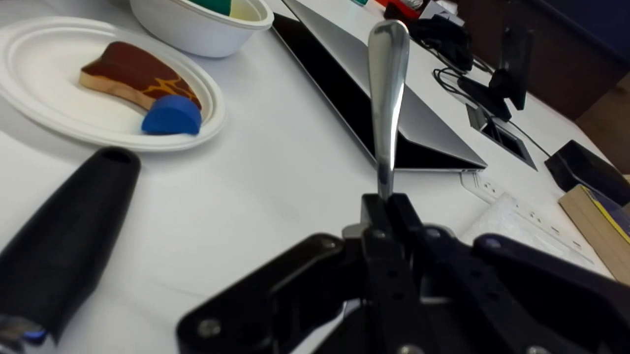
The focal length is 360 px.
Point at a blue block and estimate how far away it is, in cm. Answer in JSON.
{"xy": [172, 116], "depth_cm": 23.9}
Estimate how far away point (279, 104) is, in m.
0.383
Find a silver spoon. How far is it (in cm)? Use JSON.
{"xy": [387, 84], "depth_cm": 17.0}
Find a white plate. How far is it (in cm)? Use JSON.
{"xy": [44, 74], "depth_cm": 24.0}
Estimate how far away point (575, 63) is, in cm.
159.9
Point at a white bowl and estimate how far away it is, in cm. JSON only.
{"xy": [202, 32], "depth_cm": 33.4}
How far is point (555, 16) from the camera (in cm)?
150.2
